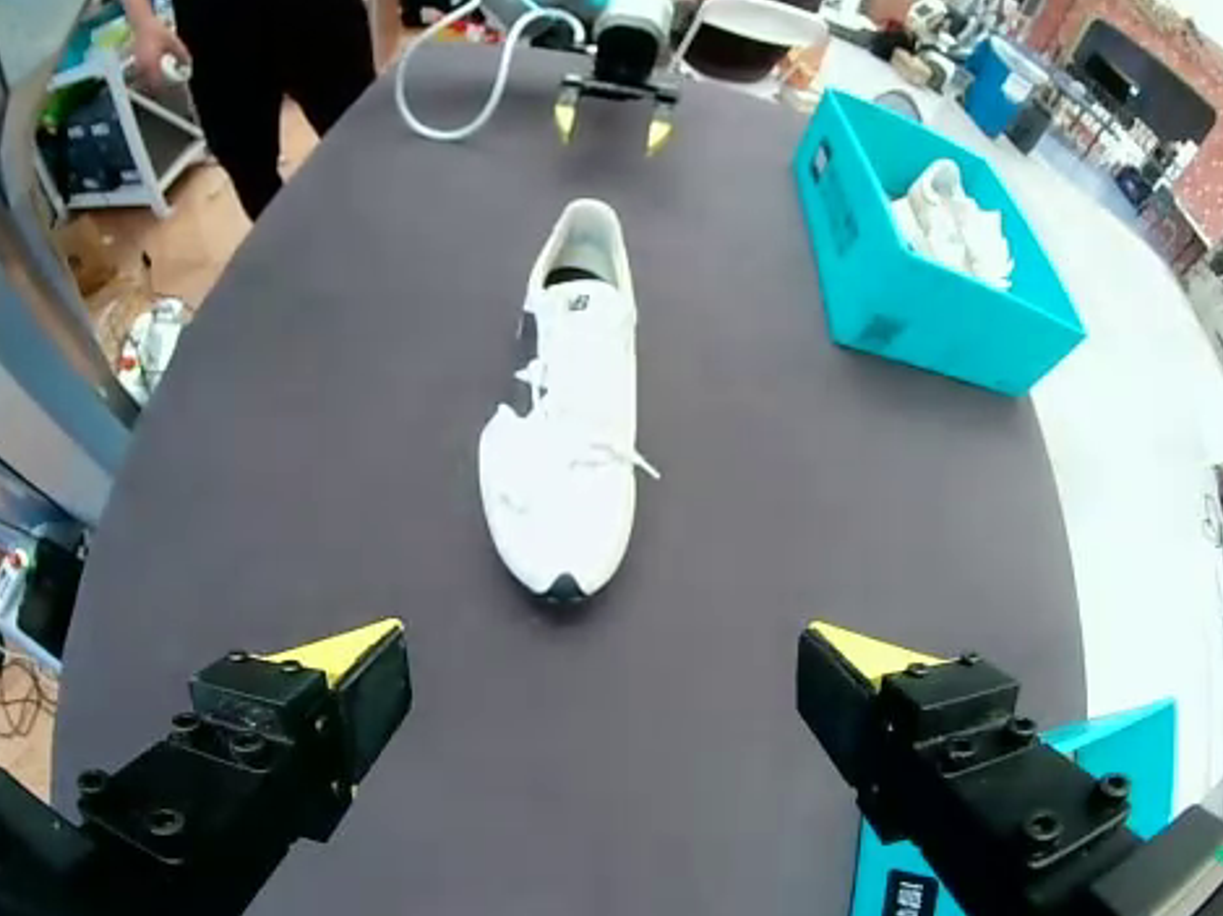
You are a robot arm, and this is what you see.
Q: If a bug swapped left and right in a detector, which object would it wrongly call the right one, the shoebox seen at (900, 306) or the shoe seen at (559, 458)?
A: the shoe
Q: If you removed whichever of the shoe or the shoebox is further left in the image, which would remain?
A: the shoebox
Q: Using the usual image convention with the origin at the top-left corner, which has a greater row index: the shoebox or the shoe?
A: the shoe
